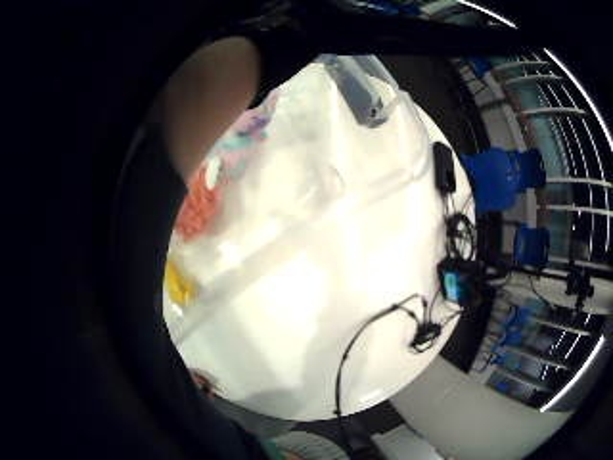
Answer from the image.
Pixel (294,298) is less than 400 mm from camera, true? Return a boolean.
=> True
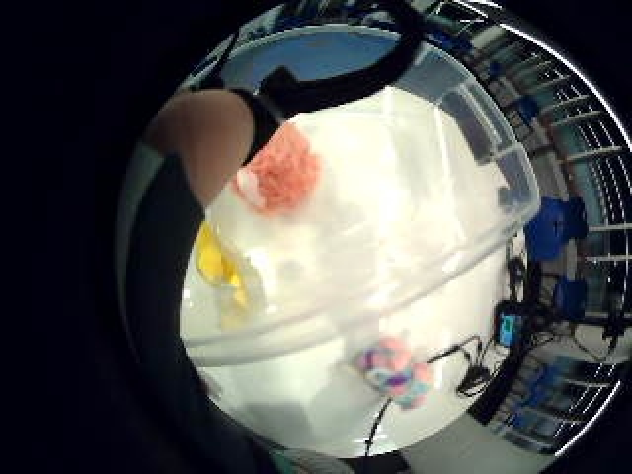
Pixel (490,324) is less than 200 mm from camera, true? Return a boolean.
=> False
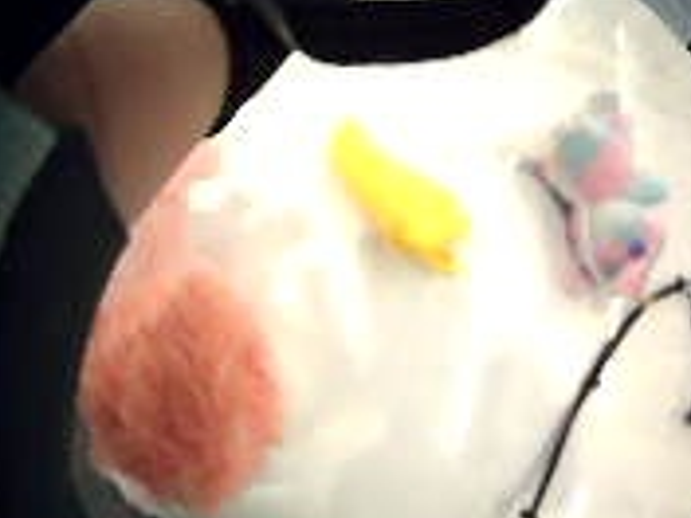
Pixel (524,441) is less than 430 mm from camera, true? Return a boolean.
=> True
